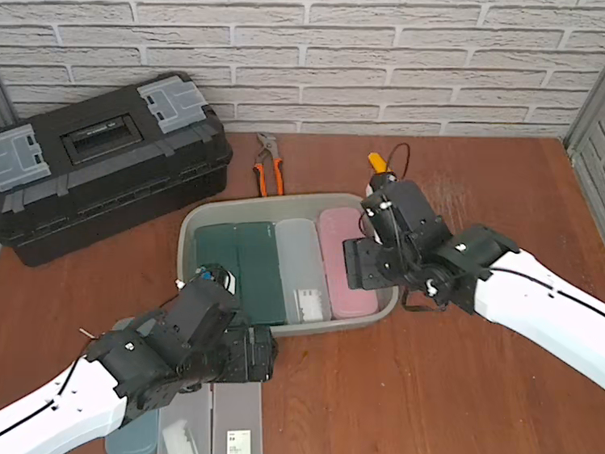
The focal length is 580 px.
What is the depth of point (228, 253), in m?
1.016
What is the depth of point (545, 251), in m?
1.059
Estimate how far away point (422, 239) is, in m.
0.631
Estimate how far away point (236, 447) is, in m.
0.818
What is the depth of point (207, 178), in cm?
105.0
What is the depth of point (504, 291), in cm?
54.1
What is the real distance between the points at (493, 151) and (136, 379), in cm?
93.7
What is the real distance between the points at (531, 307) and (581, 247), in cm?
63.8
